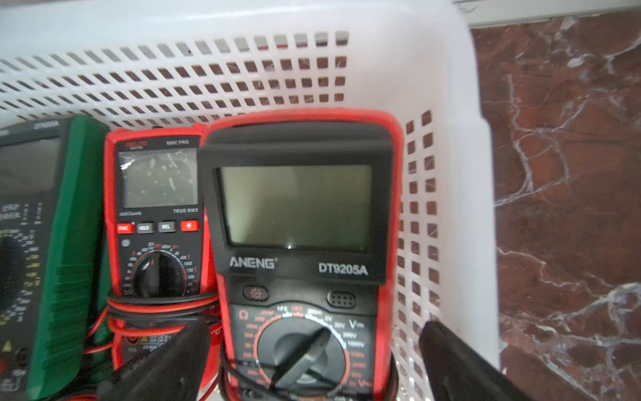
Q1. Where is the dark multimeter located at column 299, row 173 relative to the red multimeter located at column 163, row 277 in the image, left or right?
(1) left
(2) right
A1. 2

Q2. Seen from the camera, does the red multimeter located at column 163, row 277 have to move closer or farther to get over to the dark multimeter located at column 299, row 173?
(1) closer
(2) farther
A2. 1

Q3. Tell me whether the red multimeter located at column 163, row 277 needs to go down or up in the image to reach the dark multimeter located at column 299, row 173.
(1) up
(2) down
A3. 1

